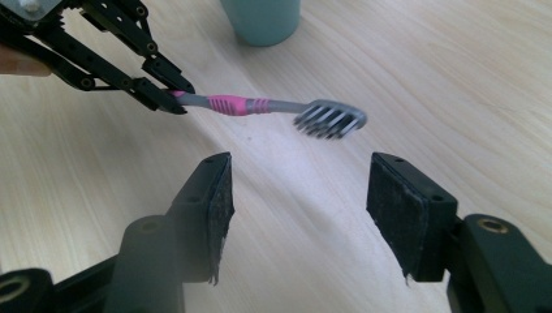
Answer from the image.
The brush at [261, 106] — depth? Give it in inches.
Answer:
6.2 inches
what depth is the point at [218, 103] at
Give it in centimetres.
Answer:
17.6 centimetres
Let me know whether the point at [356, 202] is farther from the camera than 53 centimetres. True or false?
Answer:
false
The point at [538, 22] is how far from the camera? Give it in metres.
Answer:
0.252 metres
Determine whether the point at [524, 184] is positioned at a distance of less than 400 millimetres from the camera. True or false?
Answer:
true
